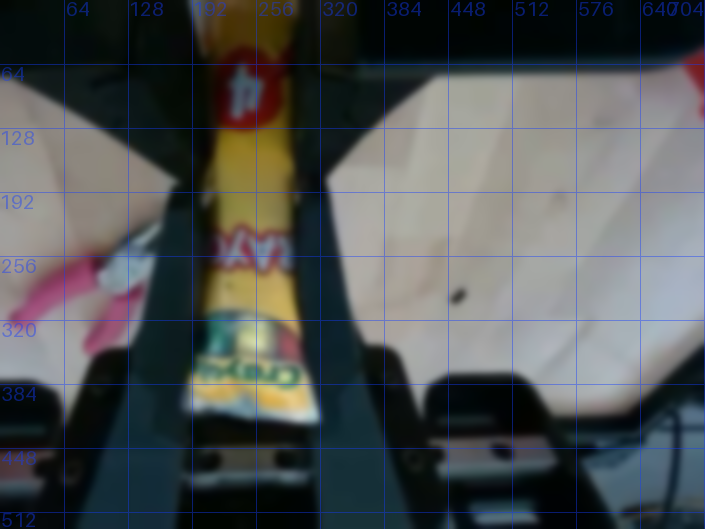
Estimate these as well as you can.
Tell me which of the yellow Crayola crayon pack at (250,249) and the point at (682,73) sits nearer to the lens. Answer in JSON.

{"estimate": "yellow Crayola crayon pack at (250,249)"}

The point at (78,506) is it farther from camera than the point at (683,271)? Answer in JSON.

{"estimate": false}

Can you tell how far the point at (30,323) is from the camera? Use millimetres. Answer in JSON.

{"estimate_mm": 278}

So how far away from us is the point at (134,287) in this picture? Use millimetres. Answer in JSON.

{"estimate_mm": 280}

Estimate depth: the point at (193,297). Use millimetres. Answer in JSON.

{"estimate_mm": 79}

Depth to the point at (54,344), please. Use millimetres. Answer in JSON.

{"estimate_mm": 322}

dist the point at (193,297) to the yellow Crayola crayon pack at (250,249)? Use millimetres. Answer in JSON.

{"estimate_mm": 13}

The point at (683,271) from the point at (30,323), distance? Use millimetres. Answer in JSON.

{"estimate_mm": 442}

